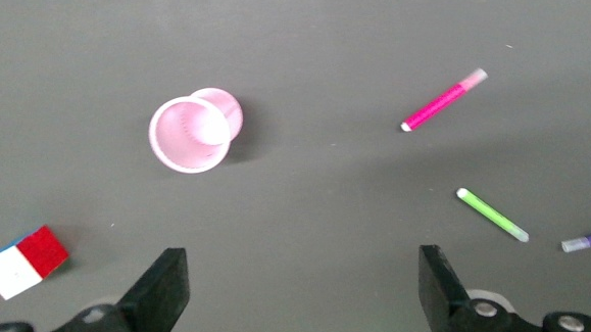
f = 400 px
If we only count the gripper's forward direction, how far is the pink cup from the fingertips (centimetres)?
approximately 38.2 cm
Operator question: how far should I jog the arm left/right and up/down to center on the pink cup (centimetres)?
left by 17.7 cm; up by 2.0 cm
